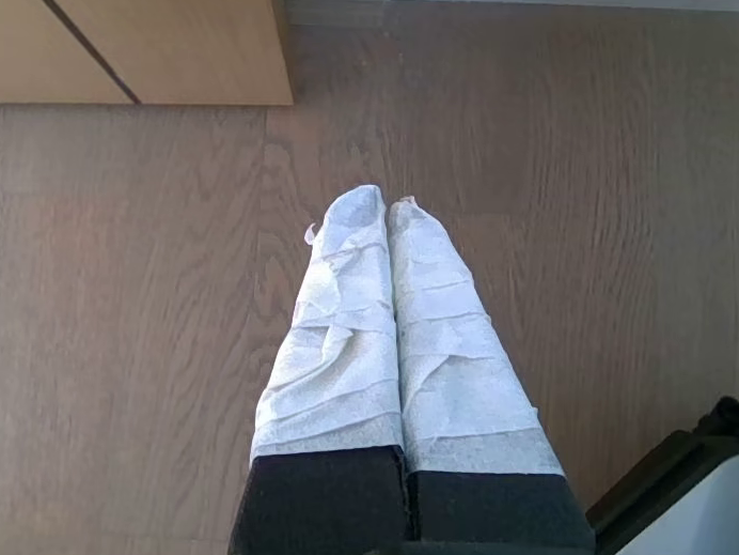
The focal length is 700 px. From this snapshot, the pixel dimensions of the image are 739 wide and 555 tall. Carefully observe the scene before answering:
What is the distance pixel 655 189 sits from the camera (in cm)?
72.5

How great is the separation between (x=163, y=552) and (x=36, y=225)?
1.149 feet

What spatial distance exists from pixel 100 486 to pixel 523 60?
608 millimetres

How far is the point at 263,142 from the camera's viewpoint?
705 mm

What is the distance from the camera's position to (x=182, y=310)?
688 mm

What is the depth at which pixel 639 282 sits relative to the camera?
716 millimetres

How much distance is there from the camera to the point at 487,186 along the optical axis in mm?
716

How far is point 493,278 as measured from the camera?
708mm

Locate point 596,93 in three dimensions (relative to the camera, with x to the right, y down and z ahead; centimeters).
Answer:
(23.3, -19.1, 73.0)

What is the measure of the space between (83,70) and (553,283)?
1.612 feet

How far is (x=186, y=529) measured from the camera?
0.673 m

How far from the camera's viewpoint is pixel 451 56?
28.50 inches

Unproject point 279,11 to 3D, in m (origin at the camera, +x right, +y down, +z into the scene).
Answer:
(-0.070, -0.205, 0.523)

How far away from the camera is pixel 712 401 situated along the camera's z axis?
71.1 centimetres

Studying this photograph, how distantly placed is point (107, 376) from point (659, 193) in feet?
1.924

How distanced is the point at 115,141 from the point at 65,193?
7.4 cm

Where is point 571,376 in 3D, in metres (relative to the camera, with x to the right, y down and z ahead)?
(0.197, 0.097, 0.706)

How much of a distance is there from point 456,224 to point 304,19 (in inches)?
10.36
